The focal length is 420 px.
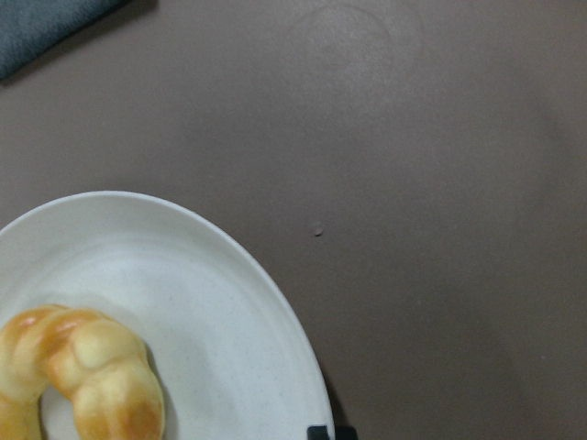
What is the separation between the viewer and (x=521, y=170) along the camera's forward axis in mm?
177

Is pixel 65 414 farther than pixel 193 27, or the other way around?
pixel 193 27

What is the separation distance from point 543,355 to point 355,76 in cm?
14.3

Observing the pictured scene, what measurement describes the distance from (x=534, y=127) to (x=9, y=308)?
25.5cm

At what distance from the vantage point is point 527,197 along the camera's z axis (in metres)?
0.17

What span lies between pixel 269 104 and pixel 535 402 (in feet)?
0.56

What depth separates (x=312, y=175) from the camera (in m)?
0.20

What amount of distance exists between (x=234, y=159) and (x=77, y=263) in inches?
3.52

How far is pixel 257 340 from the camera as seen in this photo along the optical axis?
0.17 m

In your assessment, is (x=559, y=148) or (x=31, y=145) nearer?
(x=559, y=148)

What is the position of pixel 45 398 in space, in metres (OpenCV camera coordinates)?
(-0.116, 0.083, 0.196)

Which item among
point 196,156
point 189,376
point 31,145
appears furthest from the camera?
point 31,145

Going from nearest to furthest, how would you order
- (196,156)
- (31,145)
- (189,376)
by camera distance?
(189,376) < (196,156) < (31,145)

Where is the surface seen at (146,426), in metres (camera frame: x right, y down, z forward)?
(-0.059, 0.083, 0.168)

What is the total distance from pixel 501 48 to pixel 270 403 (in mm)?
180

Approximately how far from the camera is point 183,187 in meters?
0.21

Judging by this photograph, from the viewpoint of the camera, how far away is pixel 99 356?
0.554 feet

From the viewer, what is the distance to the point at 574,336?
16.5cm

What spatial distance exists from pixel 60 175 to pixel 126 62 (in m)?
0.07

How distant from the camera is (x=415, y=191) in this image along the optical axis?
186mm

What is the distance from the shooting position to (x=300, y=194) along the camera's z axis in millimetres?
198

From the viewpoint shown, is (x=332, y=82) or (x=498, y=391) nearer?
(x=498, y=391)

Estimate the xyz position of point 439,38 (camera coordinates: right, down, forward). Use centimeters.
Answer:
(6.5, -8.1, 19.0)
